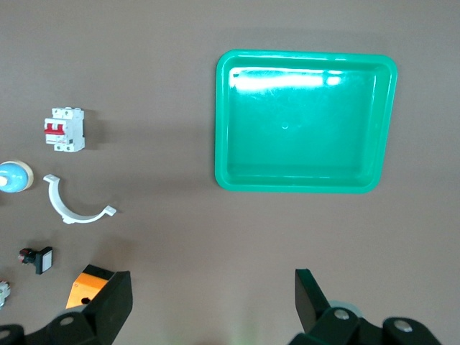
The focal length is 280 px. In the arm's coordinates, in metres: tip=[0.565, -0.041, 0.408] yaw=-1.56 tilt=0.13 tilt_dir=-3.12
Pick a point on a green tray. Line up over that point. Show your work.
Green tray: pixel (302, 118)
Going straight down, the gripper lands at: (223, 155)
Gap right in the image ≈ 0.157 m
Gap up in the image ≈ 0.070 m
Image right, in the arm's axes = (cos(yaw), sin(yaw)) = (cos(-1.56), sin(-1.56)) = (0.011, -1.000)
Image up, in the arm's axes = (-sin(yaw), cos(yaw)) = (1.000, 0.011)
Move = gap right · image right + gap up · image up = 0.157 · (0.011, -1.000) + 0.070 · (1.000, 0.011) = (0.072, -0.156) m
New position = tip + move = (0.565, -0.041) + (0.072, -0.156) = (0.637, -0.197) m
Length of the move = √(0.072² + (-0.156)²) = 0.172 m
Lined up already (within 0.02 m)? 0.172 ≥ 0.02, so no
